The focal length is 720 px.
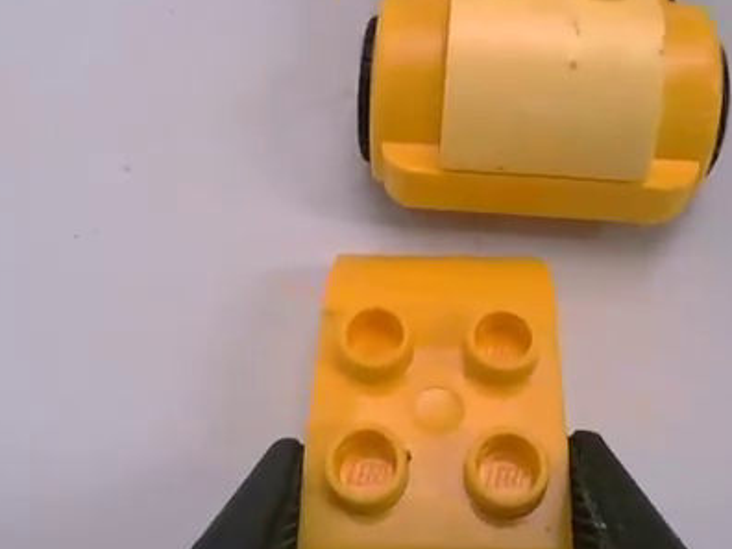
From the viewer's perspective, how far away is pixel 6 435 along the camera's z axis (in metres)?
0.115

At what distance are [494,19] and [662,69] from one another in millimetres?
25

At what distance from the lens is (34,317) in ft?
0.412

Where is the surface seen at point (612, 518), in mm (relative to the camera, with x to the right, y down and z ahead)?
(25, 25, 73)

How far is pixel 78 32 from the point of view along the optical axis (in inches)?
6.50

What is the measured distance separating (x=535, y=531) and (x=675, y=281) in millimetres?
69

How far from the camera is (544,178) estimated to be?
0.109 metres

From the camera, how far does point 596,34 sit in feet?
0.325

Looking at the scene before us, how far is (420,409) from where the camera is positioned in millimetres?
90

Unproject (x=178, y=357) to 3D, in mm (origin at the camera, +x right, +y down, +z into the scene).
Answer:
(-30, 13, 120)

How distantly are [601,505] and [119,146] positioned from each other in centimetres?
11.3

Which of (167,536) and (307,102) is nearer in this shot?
(167,536)

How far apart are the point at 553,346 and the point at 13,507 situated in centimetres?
7.9

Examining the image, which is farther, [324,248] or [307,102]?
[307,102]

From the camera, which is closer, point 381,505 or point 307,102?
point 381,505

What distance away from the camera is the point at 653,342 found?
0.380 ft

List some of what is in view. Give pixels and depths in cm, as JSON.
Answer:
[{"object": "orange block", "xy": [437, 407], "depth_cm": 9.0}]

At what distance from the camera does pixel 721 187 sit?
13.2cm
